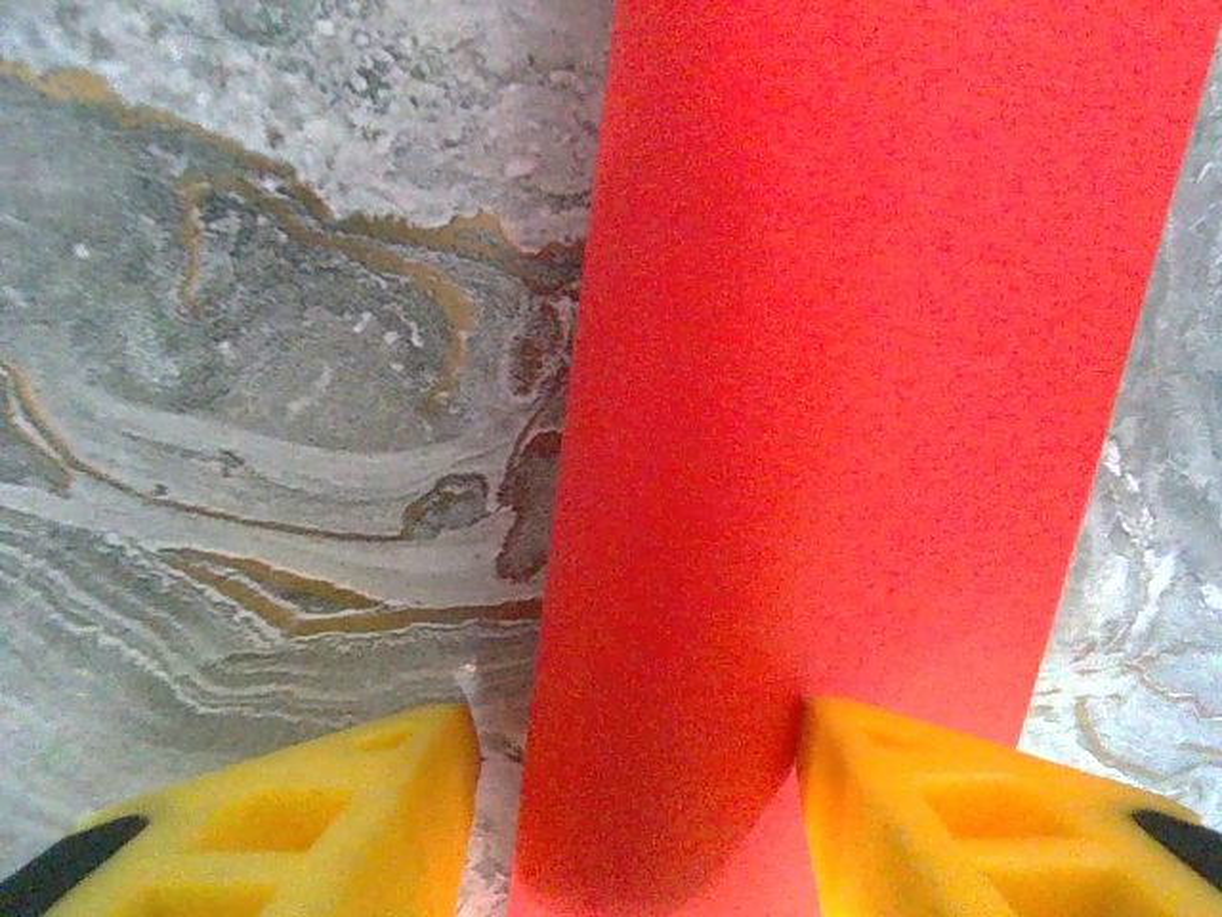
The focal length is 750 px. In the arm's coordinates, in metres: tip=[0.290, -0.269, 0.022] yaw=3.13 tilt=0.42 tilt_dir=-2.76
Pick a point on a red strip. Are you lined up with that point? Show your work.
Red strip: at (881, 214)
Spot straight below the gripper: (630, 741)
Error right in the picture ~ 0.029 m
Error up in the picture ~ 0.062 m
Picture right, in the arm's axes = (cos(yaw), sin(yaw)) = (cos(3.13), sin(3.13)) = (-1.000, 0.012)
Picture up, in the arm's axes = (-sin(yaw), cos(yaw)) = (-0.012, -1.000)
Move = error right * picture right + error up * picture up = 0.029 * (-1.000, 0.012) + 0.062 * (-0.012, -1.000) = (-0.030, -0.062) m
Goal = tip + move = (0.290, -0.269) + (-0.030, -0.062) = (0.260, -0.331) m
Length of the move = sqrt((-0.030)**2 + (-0.062)**2) = 0.069 m
Lined up (within 0.02 m)? 0.069 >= 0.02, so no
